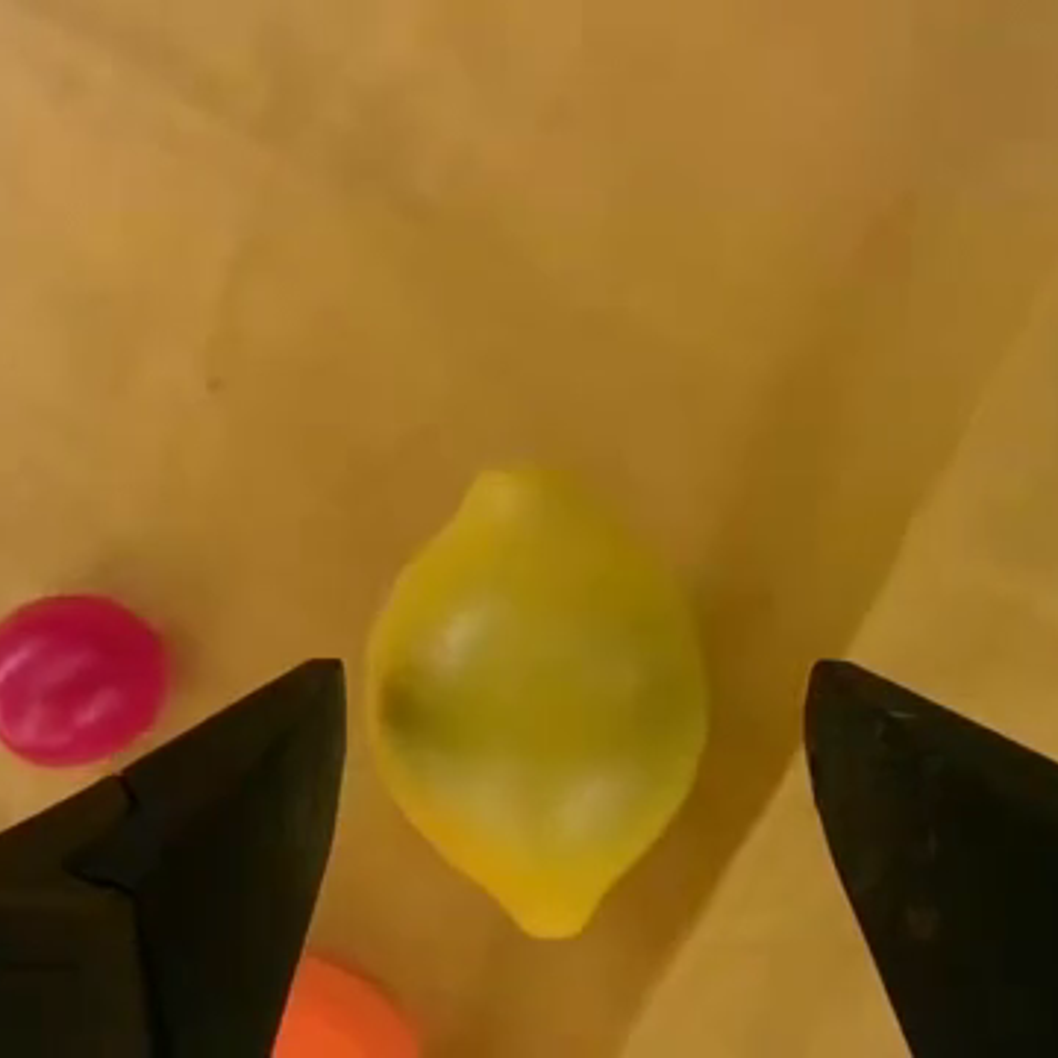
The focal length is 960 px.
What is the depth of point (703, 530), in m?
0.138
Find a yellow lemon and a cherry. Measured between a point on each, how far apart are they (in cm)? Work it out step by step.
Yellow lemon: pixel (533, 692), depth ≈ 10.0 cm
Cherry: pixel (69, 677), depth ≈ 13.2 cm
Difference across the image ≈ 6.3 cm
Depth difference = 13.2 - 10.0 = 3.2 cm
Distance = √(difference across the image² + depth difference²) = √(6.3² + 3.2²) = 7.1 cm
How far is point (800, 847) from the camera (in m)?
0.141
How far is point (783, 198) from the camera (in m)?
0.132
